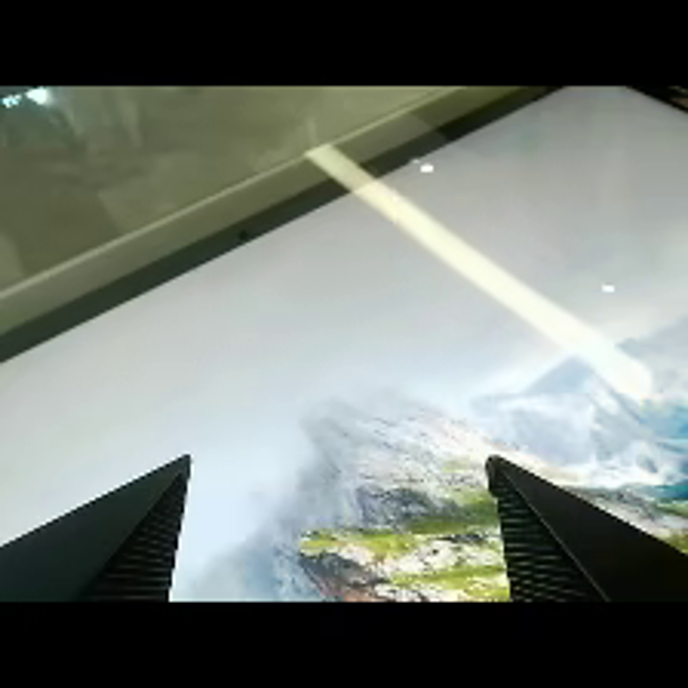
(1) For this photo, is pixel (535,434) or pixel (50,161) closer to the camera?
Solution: Pixel (535,434).
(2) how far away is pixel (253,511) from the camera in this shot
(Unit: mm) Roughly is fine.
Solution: 660 mm.
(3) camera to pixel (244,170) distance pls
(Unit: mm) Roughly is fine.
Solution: 983 mm.
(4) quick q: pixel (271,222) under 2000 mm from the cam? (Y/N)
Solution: Y.
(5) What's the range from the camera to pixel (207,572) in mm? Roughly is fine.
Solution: 620 mm.
